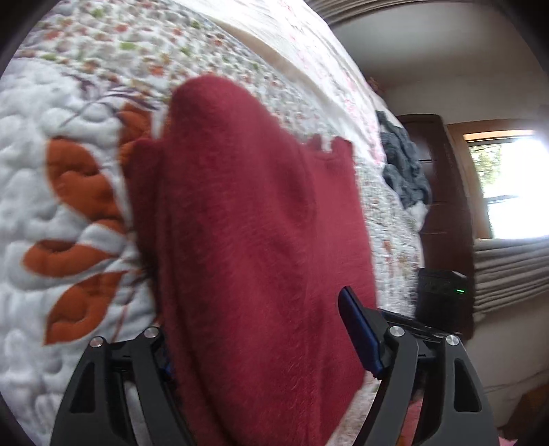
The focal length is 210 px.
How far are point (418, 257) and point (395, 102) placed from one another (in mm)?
1463

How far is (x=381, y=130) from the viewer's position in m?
0.881

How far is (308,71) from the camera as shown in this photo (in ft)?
1.080

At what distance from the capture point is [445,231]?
42.96 inches

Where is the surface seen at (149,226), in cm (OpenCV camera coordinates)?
(-5.9, -0.3, 8.7)

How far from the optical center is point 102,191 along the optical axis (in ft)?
0.232

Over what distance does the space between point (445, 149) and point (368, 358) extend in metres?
1.836

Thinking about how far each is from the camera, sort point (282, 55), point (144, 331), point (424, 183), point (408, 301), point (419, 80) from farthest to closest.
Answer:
point (419, 80)
point (424, 183)
point (408, 301)
point (282, 55)
point (144, 331)

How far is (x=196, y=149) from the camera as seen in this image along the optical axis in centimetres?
7.3

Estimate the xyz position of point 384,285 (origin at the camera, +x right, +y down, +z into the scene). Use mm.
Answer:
(273, 128, 464)

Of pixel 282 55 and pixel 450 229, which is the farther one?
pixel 450 229

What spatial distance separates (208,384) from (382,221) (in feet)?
1.834

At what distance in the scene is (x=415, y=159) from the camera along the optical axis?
0.917m

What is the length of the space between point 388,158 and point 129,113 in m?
0.994

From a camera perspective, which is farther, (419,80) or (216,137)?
(419,80)

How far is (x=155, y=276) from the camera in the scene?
0.297ft

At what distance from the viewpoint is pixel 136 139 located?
0.288ft
